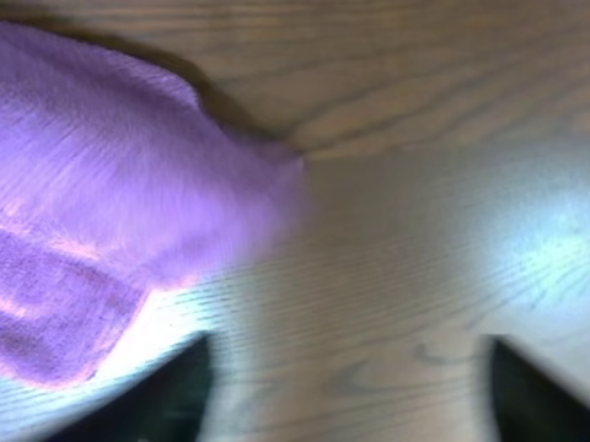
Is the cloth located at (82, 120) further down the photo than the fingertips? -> No.
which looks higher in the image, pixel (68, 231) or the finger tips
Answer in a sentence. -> In the image, pixel (68, 231) appears higher than the finger tips.
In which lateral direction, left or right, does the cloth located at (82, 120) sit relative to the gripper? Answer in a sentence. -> Compared with the jaws, the cloth located at (82, 120) is off to the left.
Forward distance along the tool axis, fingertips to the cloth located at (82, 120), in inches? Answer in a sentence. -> The cloth located at (82, 120) lies ahead of the gripper tips, along the gripper axis, by 4.4 inches.
